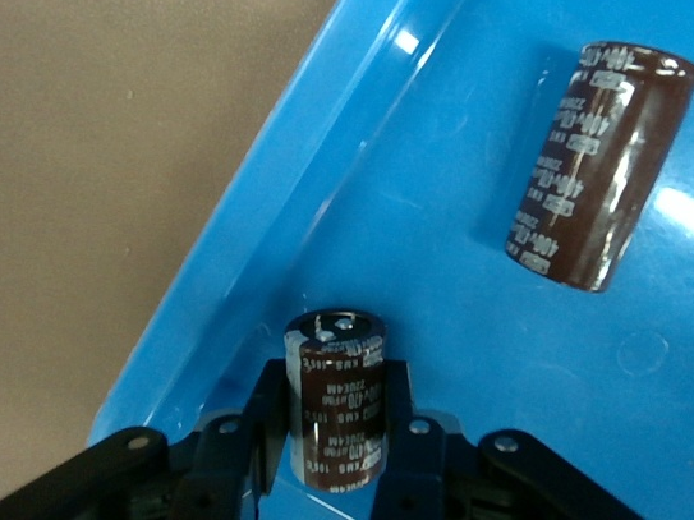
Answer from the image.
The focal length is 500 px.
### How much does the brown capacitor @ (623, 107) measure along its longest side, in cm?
6.0

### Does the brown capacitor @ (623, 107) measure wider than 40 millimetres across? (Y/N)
N

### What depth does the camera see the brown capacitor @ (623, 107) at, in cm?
11.9

